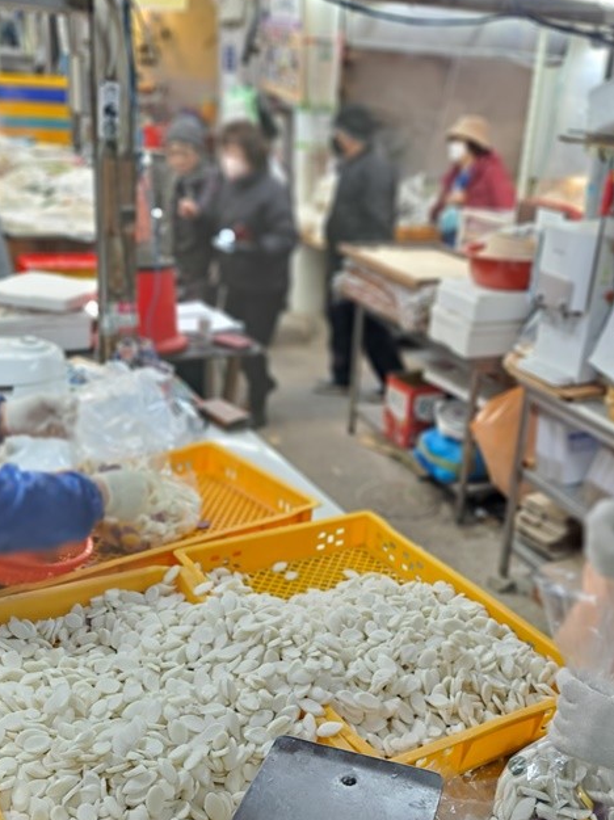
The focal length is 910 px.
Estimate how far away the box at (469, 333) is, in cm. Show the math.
Opposite edges: (428, 327), (515, 342)
True size ≈ 37.7 cm
Size in pixels = √((515 - 428)² + (342 - 327)²) = 88 px
Depth = focal length · true size / size in pixels = 910 · 37.7 / 88 = 389.9 cm
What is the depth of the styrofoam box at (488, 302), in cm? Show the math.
Opposite edges: (435, 291), (527, 314)
True size ≈ 40.0 cm
Size in pixels = √((527 - 435)² + (314 - 291)²) = 95 px
Depth = focal length · true size / size in pixels = 910 · 40.0 / 95 = 383.2 cm
